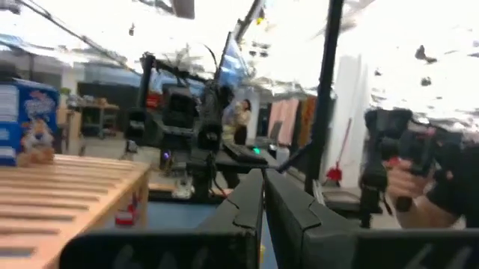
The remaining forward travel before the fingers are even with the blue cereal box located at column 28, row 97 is 26.1 centimeters.
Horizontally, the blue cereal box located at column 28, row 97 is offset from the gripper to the left.
